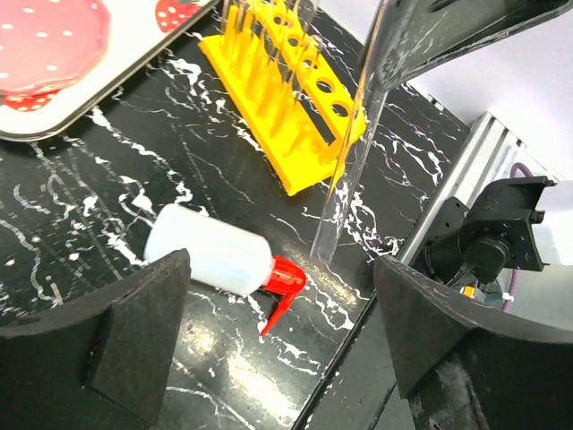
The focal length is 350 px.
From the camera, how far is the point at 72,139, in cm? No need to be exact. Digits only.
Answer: 36
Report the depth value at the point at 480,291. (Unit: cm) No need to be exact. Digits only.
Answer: 45
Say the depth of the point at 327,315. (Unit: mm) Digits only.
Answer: 375
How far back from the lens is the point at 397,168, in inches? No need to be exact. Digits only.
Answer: 19
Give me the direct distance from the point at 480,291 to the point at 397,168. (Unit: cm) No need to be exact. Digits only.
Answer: 19
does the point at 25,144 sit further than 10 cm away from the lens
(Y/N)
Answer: Y
